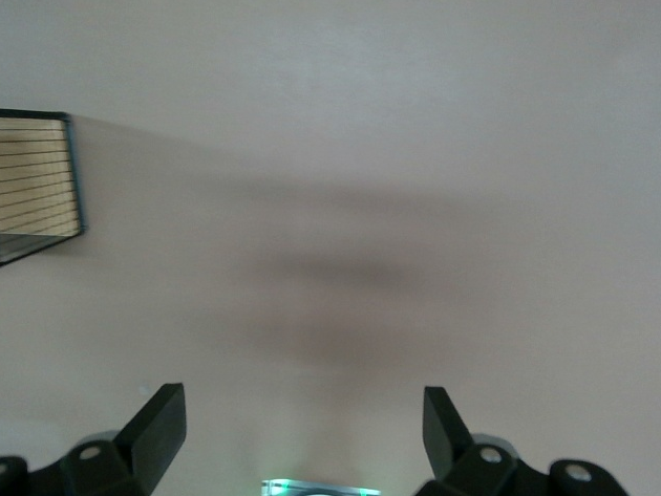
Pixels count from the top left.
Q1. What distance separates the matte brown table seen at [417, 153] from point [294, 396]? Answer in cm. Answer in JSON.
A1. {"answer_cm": 40.5}

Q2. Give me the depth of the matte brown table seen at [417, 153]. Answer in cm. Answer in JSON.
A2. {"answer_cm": 50.8}

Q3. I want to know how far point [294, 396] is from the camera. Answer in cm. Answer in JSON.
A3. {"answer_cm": 62.9}

